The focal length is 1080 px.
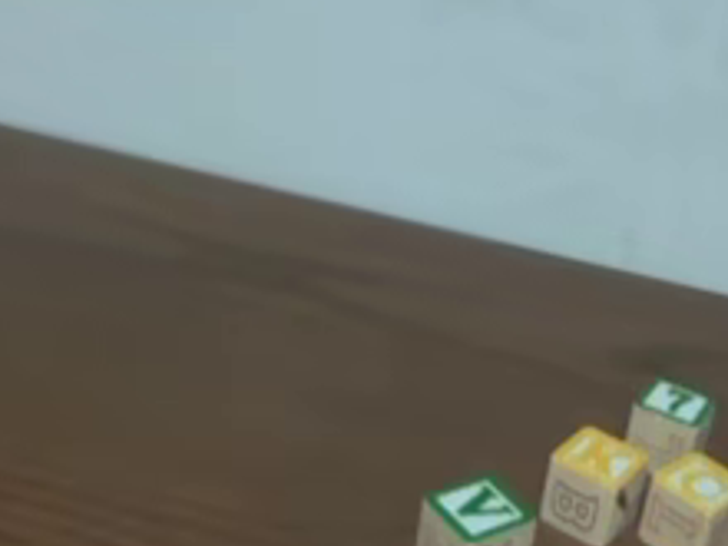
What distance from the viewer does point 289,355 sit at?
518 mm

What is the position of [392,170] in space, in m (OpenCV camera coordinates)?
(0.019, -0.061, 0.658)

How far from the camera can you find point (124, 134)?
28.03 inches

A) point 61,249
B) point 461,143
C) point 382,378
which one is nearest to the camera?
point 382,378

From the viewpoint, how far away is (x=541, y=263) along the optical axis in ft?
2.061

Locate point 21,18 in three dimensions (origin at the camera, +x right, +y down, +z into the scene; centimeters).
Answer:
(-19.8, -15.2, 70.4)

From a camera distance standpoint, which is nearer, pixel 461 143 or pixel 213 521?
pixel 213 521

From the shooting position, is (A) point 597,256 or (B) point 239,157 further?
(B) point 239,157

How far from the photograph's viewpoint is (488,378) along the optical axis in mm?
511

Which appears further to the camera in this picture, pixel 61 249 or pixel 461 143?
pixel 461 143

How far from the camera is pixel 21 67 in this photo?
71.7 centimetres

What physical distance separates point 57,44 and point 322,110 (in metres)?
0.167

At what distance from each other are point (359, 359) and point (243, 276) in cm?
9.7

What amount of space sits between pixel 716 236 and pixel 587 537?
260mm

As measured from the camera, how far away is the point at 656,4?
565mm

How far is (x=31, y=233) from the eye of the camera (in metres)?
0.608

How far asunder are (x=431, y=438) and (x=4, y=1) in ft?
1.336

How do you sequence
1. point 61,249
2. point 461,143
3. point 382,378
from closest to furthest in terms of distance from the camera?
point 382,378 → point 61,249 → point 461,143

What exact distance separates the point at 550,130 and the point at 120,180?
0.838ft

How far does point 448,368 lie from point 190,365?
0.380ft

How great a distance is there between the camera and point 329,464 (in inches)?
17.58

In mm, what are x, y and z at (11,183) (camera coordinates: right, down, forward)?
(-191, -50, 661)

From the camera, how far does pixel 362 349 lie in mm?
528
